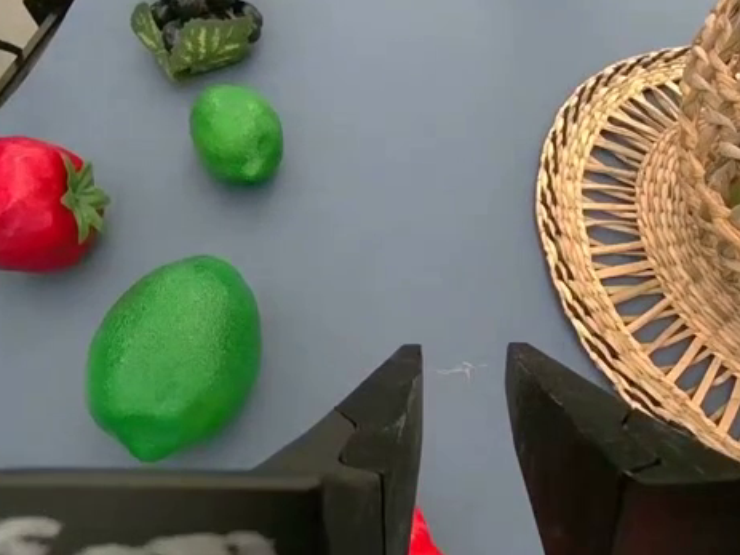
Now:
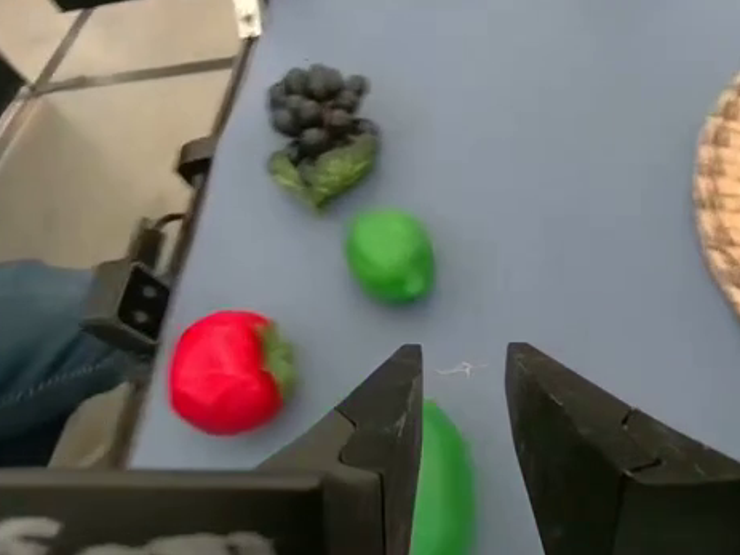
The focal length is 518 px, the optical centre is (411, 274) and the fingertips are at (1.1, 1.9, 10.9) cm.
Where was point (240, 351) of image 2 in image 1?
[37, 178]
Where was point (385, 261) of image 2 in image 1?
[230, 135]
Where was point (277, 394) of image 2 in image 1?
[75, 237]
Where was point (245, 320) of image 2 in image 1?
[54, 152]
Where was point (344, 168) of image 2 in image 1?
[213, 42]
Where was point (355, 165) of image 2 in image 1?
[227, 44]
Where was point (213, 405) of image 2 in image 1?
out of view
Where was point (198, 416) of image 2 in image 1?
out of view
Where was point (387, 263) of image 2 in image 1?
[231, 137]
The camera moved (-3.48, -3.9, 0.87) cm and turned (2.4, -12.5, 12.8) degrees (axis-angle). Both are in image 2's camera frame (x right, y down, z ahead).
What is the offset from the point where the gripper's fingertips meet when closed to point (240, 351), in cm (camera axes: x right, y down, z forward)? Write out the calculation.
Match in image 1: (37, 178)
Lens distortion: small
Corrected for the turn = (37, 178) rotated by (-2.4, 12.5, -12.8) degrees = (180, 273)
Parallax in y = 273 - 351 = -78 px
Pixels from centre = 273 - 274 = -1 px
Depth = (focal length * move down - pixels from centre * move ahead) / parallax = (518 * (-3.9) - (-1) * 0.87) / (-78) = (-2020.2 - (-0.87)) / (-78) = -2019.33 / (-78) = 25.9 cm
Right of the camera = (x - centre x) * depth / focal length = (240 - 411) * 25.9 / 518 = -8.5 cm
Down from the camera = (y - centre y) * depth / focal length = (351 - 274) * 25.9 / 518 = 3.9 cm
From the fingertips = (right, down, depth) - fingertips = (-8.5, 3.9, 25.9) - (1.1, 1.9, 10.9) = (-9.6, 2.0, 15.0) cm
Is that point where the fingertips would close? no
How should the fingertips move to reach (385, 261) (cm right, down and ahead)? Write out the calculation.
Match in image 1: (230, 135)
Lens distortion: small
Corrected for the turn = (230, 135) rotated by (-2.4, 12.5, -12.8) degrees = (328, 193)
Parallax in y = 193 - 261 = -68 px
Pixels from centre = 193 - 274 = -81 px
Depth = (focal length * move down - pixels from centre * move ahead) / parallax = (518 * (-3.9) - (-81) * 0.87) / (-68) = (-2020.2 - (-70.47)) / (-68) = -1949.73 / (-68) = 28.7 cm
Right of the camera = (x - centre x) * depth / focal length = (385 - 411) * 28.7 / 518 = -1.4 cm
Down from the camera = (y - centre y) * depth / focal length = (261 - 274) * 28.7 / 518 = -0.7 cm
From the fingertips = (right, down, depth) - fingertips = (-1.4, -0.7, 28.7) - (1.1, 1.9, 10.9) = (-2.5, -2.6, 17.8) cm
Is that point where the fingertips would close? no
